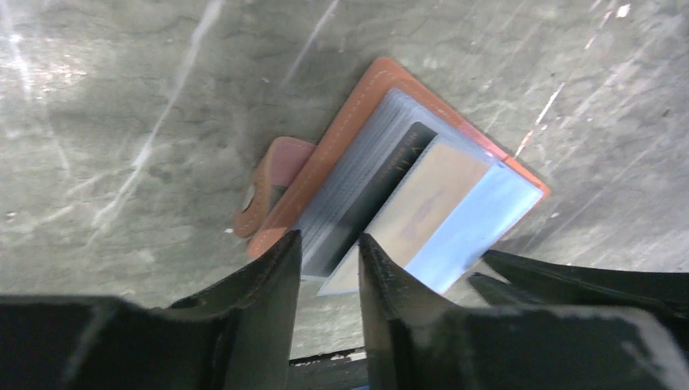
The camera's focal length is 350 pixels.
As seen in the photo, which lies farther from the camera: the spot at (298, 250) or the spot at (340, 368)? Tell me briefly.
The spot at (340, 368) is the farther one.
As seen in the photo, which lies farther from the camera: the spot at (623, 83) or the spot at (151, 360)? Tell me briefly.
The spot at (623, 83) is the farther one.
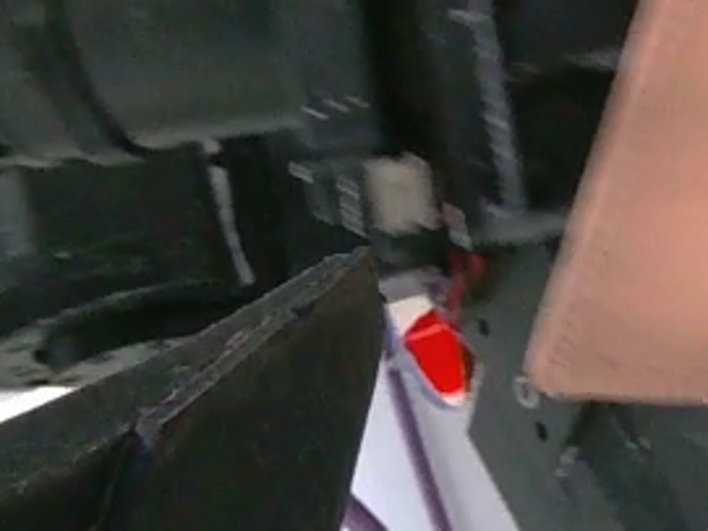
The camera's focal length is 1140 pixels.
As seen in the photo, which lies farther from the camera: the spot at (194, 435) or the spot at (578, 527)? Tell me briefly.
The spot at (578, 527) is the farther one.
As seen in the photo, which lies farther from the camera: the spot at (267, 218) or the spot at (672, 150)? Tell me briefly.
The spot at (267, 218) is the farther one.
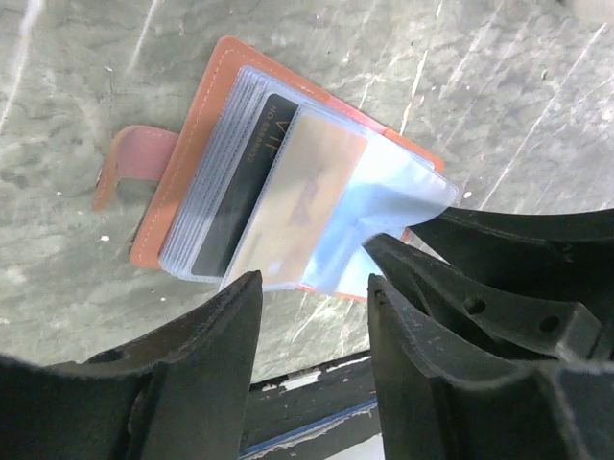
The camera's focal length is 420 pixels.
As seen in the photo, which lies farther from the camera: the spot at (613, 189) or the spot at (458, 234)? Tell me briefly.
The spot at (613, 189) is the farther one.
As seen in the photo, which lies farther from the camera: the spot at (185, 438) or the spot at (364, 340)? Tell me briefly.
The spot at (364, 340) is the farther one.
